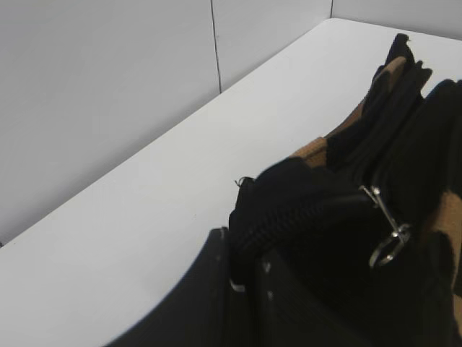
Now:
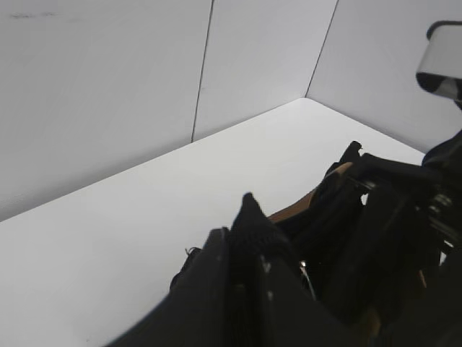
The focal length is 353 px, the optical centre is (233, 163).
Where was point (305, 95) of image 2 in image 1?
[330, 16]
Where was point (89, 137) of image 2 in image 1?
[118, 113]
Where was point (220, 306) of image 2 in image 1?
on the gripper
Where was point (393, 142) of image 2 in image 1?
[438, 39]
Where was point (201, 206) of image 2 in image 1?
[246, 155]
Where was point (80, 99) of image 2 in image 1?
[98, 75]
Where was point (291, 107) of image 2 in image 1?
[317, 32]
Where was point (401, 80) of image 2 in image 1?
out of view
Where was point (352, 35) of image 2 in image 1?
out of view
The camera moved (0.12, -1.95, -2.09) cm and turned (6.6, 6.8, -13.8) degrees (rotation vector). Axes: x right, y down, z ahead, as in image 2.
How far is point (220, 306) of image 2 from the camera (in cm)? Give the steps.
Same point in image 1: it moves with the camera, so can't triangulate
Depth by eye ≈ 7.4 cm
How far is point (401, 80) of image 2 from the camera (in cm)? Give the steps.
Same point in image 1: out of view, so can't triangulate
Depth by eye ≈ 75.9 cm
